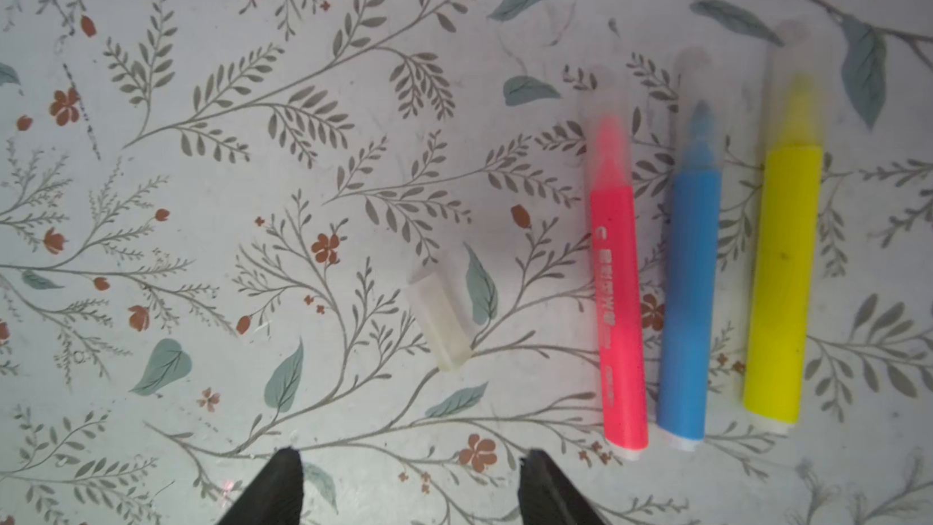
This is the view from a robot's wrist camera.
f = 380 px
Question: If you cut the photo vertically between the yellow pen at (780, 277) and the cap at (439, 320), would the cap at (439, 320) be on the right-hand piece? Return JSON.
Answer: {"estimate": "no"}

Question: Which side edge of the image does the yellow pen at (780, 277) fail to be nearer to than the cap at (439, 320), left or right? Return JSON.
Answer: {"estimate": "left"}

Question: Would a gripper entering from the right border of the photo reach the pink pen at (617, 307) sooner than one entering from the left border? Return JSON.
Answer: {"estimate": "yes"}

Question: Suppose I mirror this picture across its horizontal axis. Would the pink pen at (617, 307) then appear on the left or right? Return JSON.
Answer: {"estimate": "right"}

